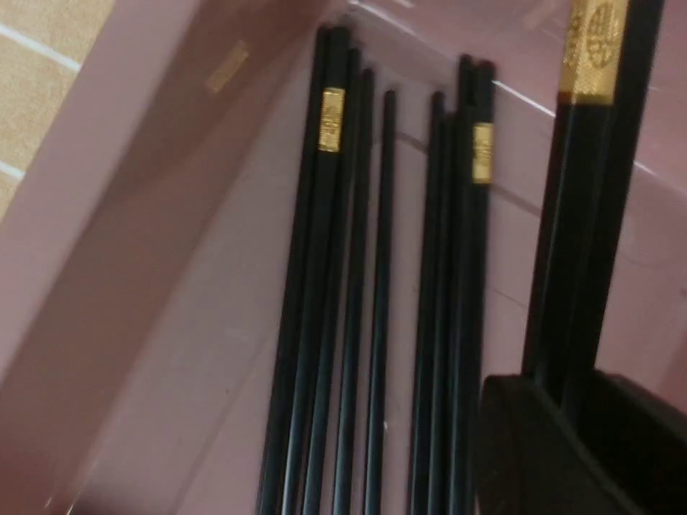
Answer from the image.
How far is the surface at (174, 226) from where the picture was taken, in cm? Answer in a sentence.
The surface at (174, 226) appears at a camera distance of 20.0 centimeters.
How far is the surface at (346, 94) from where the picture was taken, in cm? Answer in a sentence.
The surface at (346, 94) appears at a camera distance of 22.9 centimeters.
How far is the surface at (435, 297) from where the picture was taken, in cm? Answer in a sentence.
The surface at (435, 297) appears at a camera distance of 23.6 centimeters.
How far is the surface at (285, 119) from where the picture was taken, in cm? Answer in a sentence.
The surface at (285, 119) appears at a camera distance of 22.8 centimeters.
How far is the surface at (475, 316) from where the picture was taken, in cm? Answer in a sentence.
The surface at (475, 316) appears at a camera distance of 23.7 centimeters.
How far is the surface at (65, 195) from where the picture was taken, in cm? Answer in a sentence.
The surface at (65, 195) appears at a camera distance of 14.1 centimeters.
